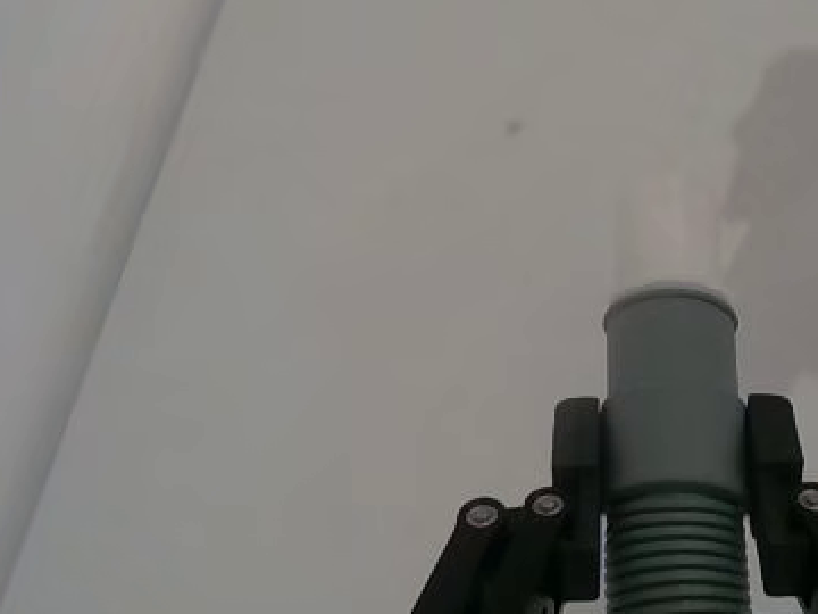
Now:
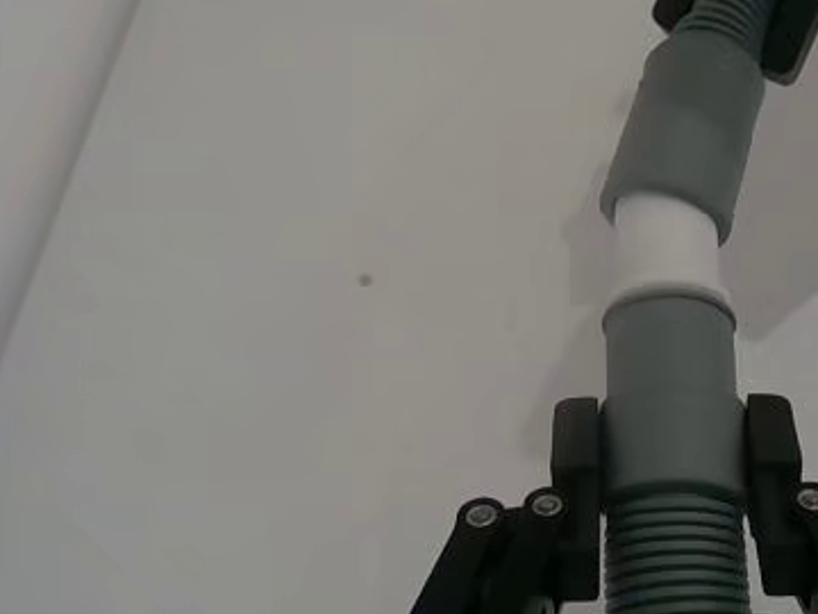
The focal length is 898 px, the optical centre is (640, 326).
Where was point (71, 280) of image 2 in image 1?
[241, 93]
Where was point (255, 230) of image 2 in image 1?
[425, 53]
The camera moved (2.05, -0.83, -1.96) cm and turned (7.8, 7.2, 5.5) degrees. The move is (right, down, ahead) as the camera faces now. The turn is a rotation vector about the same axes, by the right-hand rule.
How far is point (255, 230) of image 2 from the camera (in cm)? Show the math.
Same point in image 1: (425, 53)
Lens distortion: small
With the camera's turn undone = (425, 53) rotated by (-7.8, -7.2, -5.5) degrees = (290, 201)
Shift in x = 290 − 255 = 35 px
Pixels from centre = 290 − 640 = -350 px
Depth = (focal length × move right − pixels from centre × move ahead) ÷ shift = (898 × 2.05 − (-350) × (-1.96)) ÷ 35 = (1840.9 − 686) ÷ 35 = 1154.9 ÷ 35 = 33.0 cm
